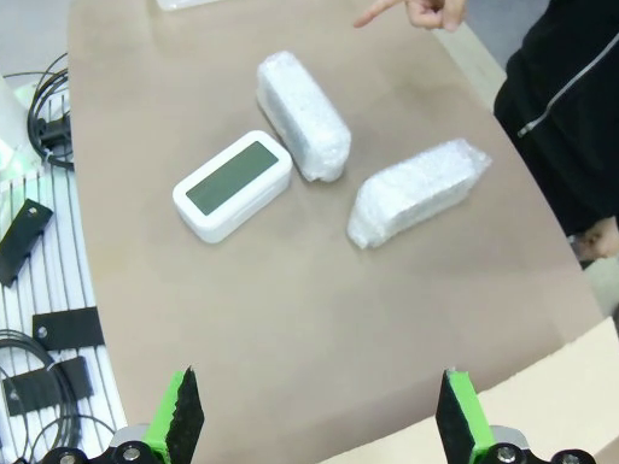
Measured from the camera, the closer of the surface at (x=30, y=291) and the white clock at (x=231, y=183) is the white clock at (x=231, y=183).
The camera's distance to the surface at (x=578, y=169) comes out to 0.592 metres.
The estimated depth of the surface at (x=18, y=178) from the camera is 0.669 metres.
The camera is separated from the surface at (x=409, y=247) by 0.513 metres.
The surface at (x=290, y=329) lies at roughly 0.463 metres from the camera.
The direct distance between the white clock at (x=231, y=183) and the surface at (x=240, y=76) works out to 0.216 metres.
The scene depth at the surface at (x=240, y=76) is 0.606 metres.
